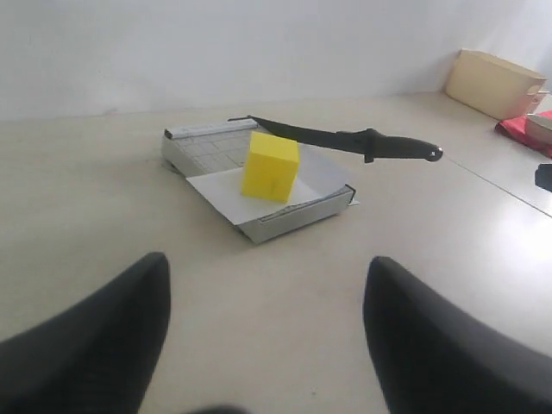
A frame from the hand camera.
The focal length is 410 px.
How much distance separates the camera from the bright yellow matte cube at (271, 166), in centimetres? About 49.1cm.
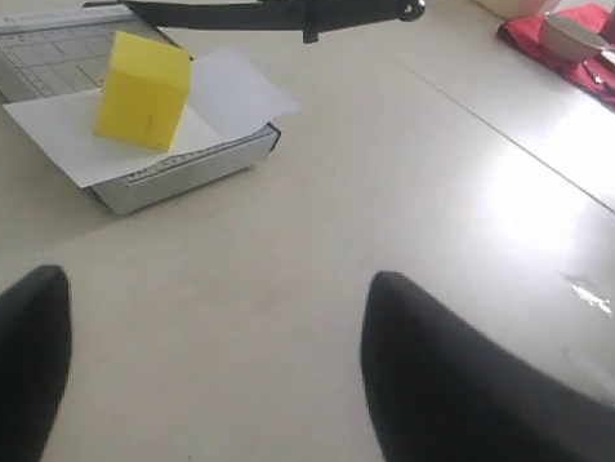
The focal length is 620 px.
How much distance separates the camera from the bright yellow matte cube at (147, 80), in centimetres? About 44.9cm.
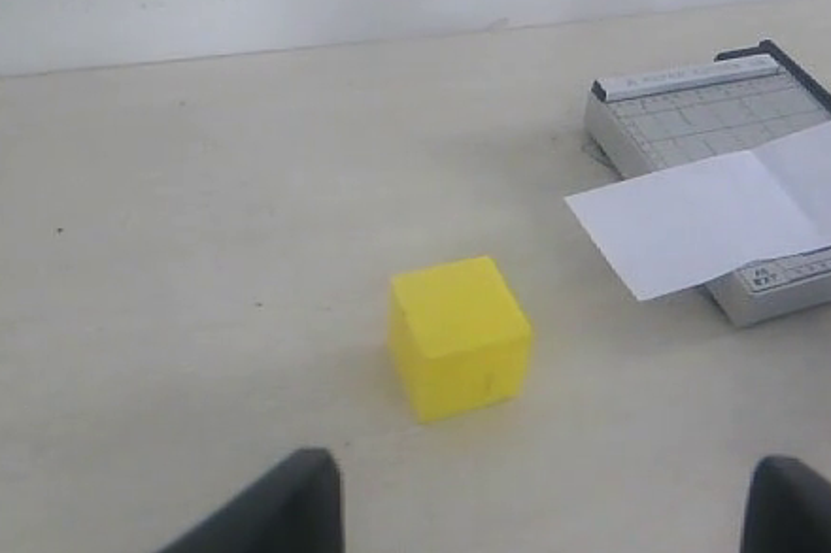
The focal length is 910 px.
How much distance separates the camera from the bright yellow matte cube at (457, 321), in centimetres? About 48.4cm.
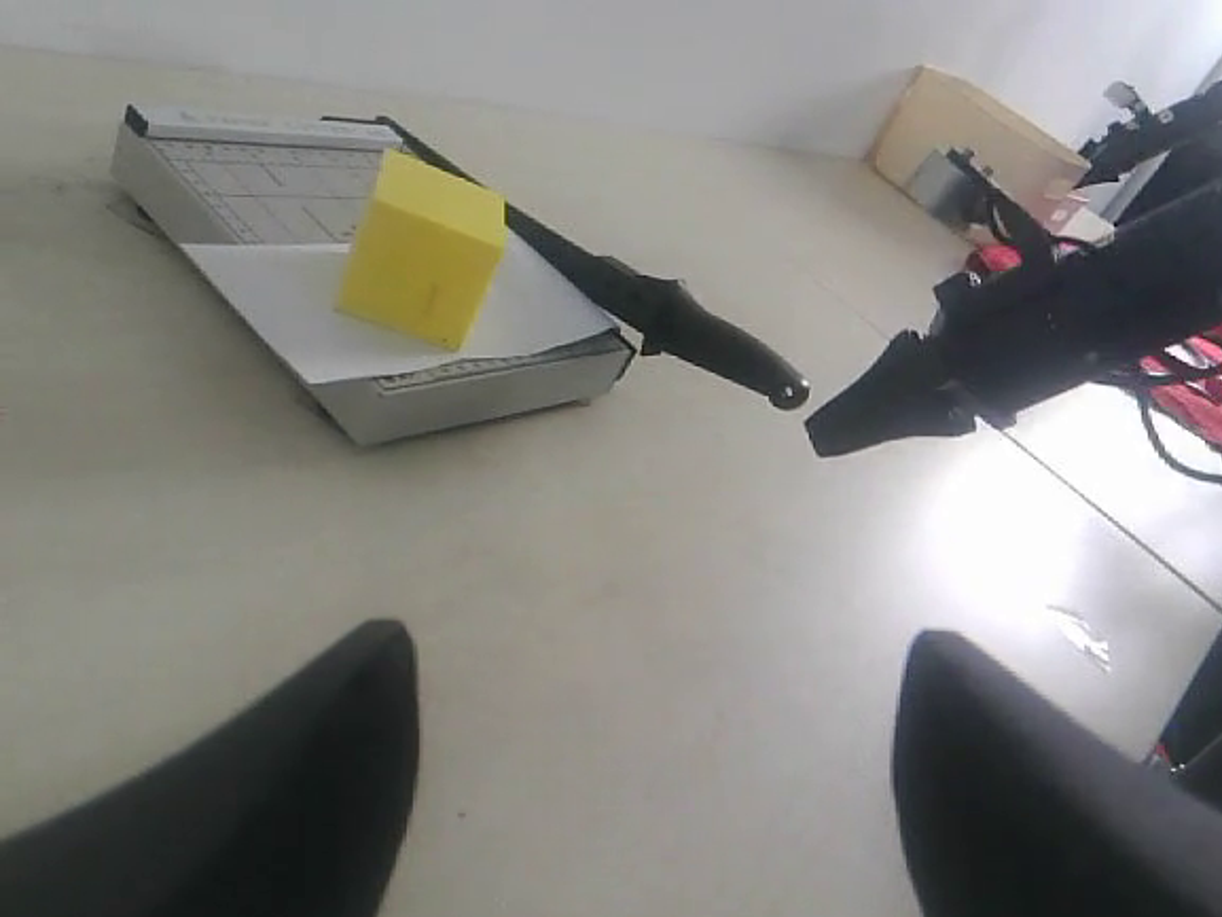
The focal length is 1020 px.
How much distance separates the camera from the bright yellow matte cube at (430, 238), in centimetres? About 45.3cm.
